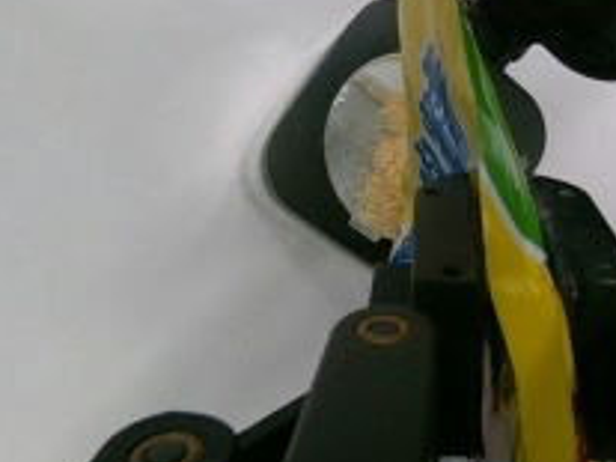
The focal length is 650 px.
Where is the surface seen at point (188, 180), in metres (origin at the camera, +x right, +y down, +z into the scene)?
(-0.044, -0.020, 0.261)

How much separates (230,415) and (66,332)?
6.8 centimetres

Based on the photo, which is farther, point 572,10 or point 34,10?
point 34,10

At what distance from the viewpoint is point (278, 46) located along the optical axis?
265mm

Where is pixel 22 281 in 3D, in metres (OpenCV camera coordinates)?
(-0.099, 0.018, 0.252)

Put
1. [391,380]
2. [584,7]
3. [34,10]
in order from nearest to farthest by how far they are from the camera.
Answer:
[391,380], [584,7], [34,10]

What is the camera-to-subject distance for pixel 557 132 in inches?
11.42

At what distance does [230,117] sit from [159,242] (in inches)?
2.17

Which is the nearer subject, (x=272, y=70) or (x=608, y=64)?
(x=608, y=64)

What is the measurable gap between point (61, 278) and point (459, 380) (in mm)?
204

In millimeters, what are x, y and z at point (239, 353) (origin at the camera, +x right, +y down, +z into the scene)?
(-26, 49, 268)

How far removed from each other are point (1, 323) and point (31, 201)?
4.4cm

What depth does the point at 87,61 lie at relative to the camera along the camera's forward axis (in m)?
0.253

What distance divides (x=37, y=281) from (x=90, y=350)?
31mm

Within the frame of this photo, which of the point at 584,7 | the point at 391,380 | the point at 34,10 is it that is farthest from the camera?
the point at 34,10

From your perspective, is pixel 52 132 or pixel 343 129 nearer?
pixel 343 129

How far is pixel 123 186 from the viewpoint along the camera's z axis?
0.257m

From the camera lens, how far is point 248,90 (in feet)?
0.864

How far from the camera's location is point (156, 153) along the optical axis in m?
0.258

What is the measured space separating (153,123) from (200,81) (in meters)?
0.024

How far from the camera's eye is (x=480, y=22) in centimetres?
19.4

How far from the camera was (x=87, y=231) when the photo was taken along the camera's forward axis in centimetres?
25.5

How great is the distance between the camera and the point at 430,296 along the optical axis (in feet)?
0.260
